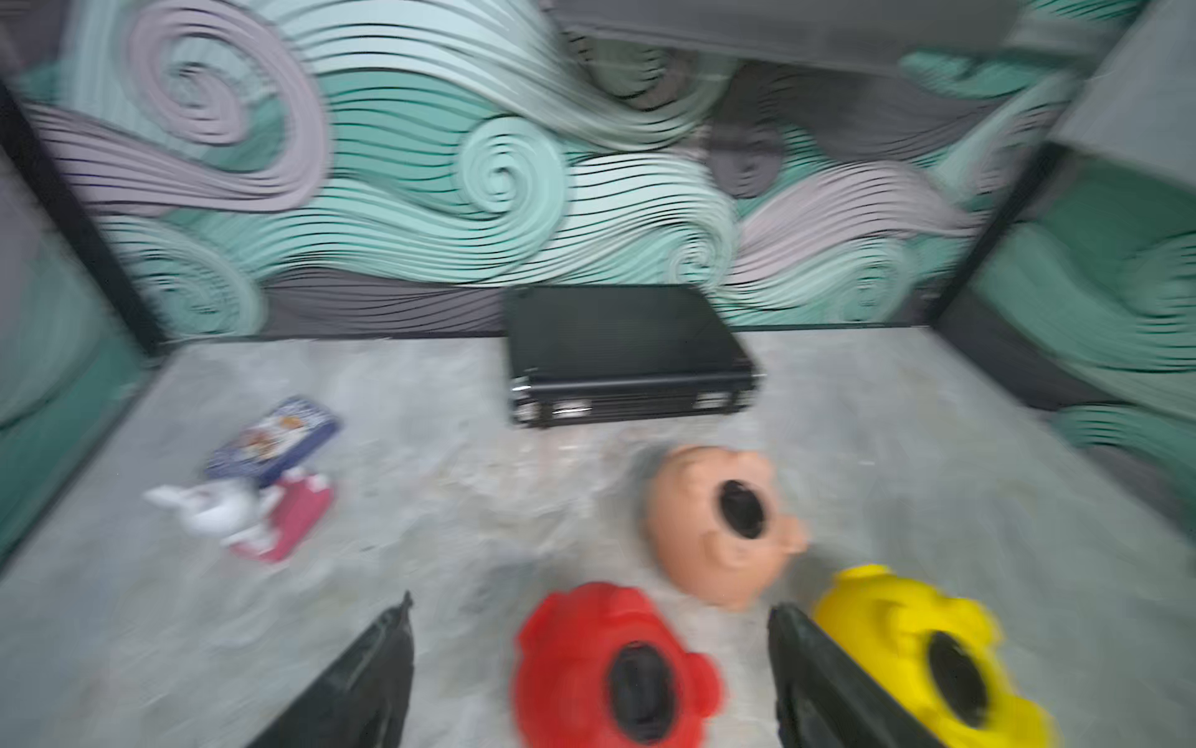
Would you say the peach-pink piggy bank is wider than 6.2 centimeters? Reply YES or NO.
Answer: YES
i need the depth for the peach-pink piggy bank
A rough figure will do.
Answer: Around 29 centimeters.
